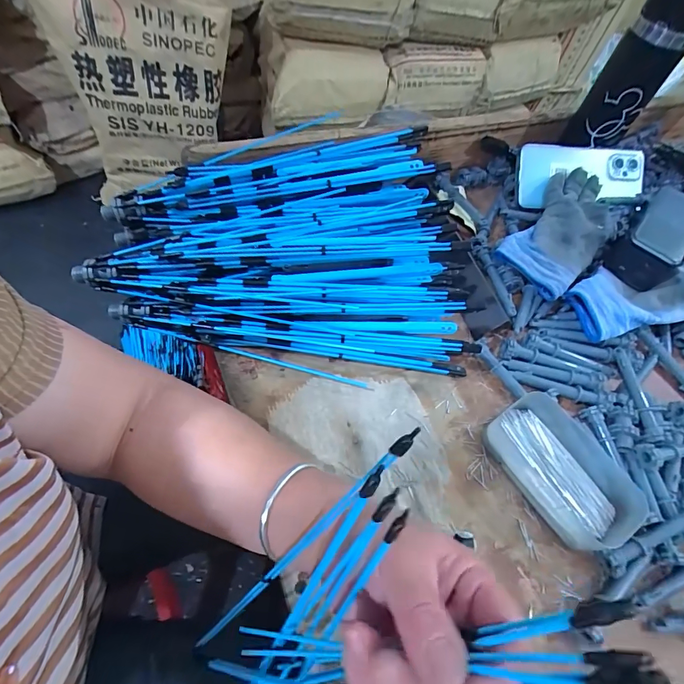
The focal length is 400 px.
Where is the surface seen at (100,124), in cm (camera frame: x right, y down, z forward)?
(-76.3, -68.7, 126.5)

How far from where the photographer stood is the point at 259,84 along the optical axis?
5.807ft

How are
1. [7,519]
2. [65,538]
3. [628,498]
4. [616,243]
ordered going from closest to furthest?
[7,519] → [65,538] → [628,498] → [616,243]

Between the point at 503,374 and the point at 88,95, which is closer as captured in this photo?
the point at 503,374

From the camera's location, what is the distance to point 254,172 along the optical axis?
0.383 m

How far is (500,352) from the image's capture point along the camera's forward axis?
391mm

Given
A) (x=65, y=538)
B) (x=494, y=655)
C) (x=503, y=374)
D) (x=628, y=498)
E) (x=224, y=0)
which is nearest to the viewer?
(x=494, y=655)

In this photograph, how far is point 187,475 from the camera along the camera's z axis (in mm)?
271

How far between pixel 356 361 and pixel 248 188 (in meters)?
0.187

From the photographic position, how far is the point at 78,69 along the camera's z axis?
1.144 m

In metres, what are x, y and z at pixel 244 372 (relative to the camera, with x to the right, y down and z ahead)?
(-0.087, 0.027, 0.360)

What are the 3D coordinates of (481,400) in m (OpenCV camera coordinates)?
(0.130, 0.054, 0.373)

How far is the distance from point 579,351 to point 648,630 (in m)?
0.234

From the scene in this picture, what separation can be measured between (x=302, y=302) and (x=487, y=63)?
1.678m

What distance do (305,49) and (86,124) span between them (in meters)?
0.925

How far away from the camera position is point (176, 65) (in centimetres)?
122.0

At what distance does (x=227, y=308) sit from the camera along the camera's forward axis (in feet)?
1.109

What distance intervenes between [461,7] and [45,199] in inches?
69.15

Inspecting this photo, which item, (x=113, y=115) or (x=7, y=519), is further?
(x=113, y=115)

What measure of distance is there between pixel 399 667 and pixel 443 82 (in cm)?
181.1

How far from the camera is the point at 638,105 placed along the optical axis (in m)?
0.460

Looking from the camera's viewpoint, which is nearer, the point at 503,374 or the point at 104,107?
the point at 503,374

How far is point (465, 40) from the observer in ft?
4.728
